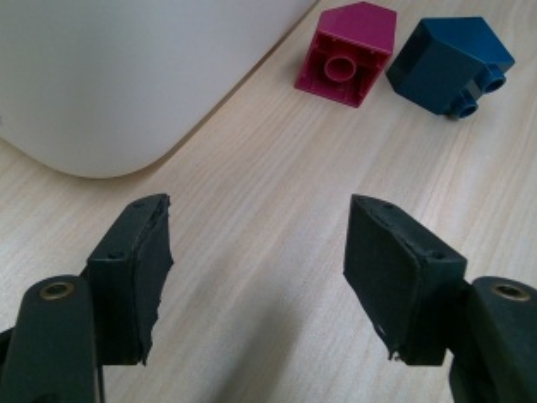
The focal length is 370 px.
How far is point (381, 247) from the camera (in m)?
0.072
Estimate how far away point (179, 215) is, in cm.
13.6
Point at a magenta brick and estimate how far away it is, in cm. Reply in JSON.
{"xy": [345, 52], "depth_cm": 15.2}
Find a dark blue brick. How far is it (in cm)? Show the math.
Position in the image: (450, 66)
Endpoints: (411, 37), (493, 91)
Size in pixels = sqrt((493 - 411)^2 + (91 - 37)^2) = 98 px
Real size ≈ 4.3 cm
Depth = focal length * real size / size in pixels = 370 * 4.3 / 98 = 16.2 cm
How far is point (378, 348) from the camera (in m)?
0.123
